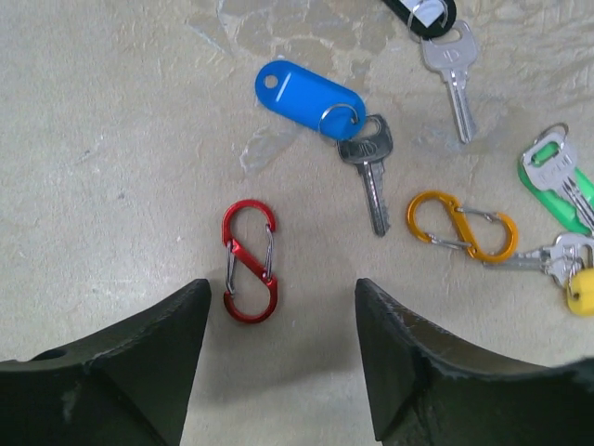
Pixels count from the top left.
Left or right: which way does the blue-tagged key at pixel (x=290, y=90) travel to reach the green-tagged key at pixel (x=548, y=171) in this shot?
=> right
In the direction the gripper is pointing, would moving 0.04 m take the fingertips beyond the blue-tagged key at pixel (x=290, y=90)? (Y/N)
=> N
Considering only the vertical axis of the image, is the blue-tagged key at pixel (x=290, y=90) down or up from the green-tagged key at pixel (x=548, y=171)?
=> up
